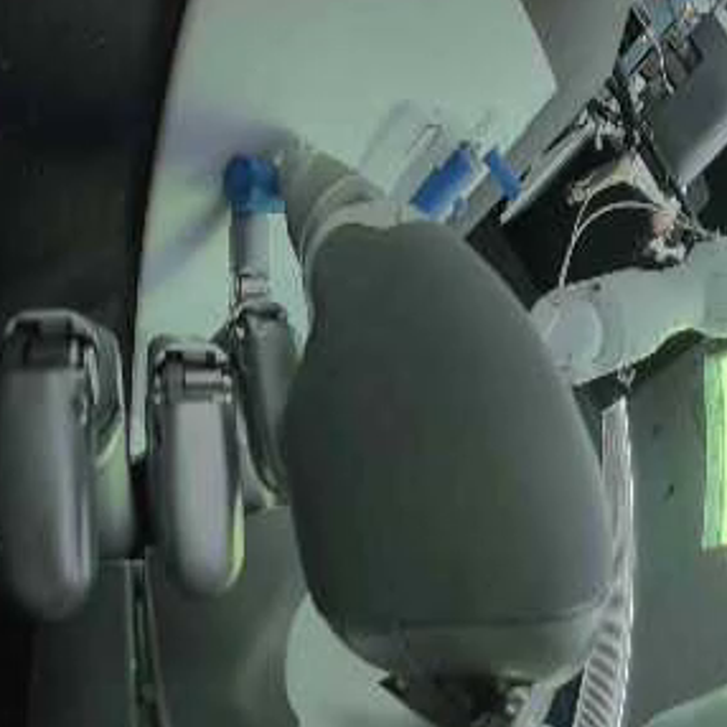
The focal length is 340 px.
Q: So how far away from us is the spot at pixel (197, 151) in this picture? Measure in millimetres. Roughly is fine. Reply in plain English.
A: 83mm from the camera.
Q: What's farther from the viewpoint: the spot at pixel (108, 268) or the spot at pixel (135, 19)? Reply in plain English.
A: The spot at pixel (108, 268).
Q: distance from camera to the spot at pixel (313, 133)? Measure in millimetres. Roughly is fine. Reply in plain English.
A: Somewhere near 112mm.
Q: what depth is the spot at pixel (120, 209) at
Measure in millimetres. Roughly is fine. Reply in plain English.
A: That's 84mm.
Q: From this vantage point, how far off is the spot at pixel (545, 24)? Measure in millimetres. Roughly is fine. Reply in plain English.
A: 155mm.
Q: Camera-to-spot at pixel (237, 138) range? Measure in millimetres. Roughly is fine. Reply in plain English.
A: The camera is 90mm from the spot at pixel (237, 138).
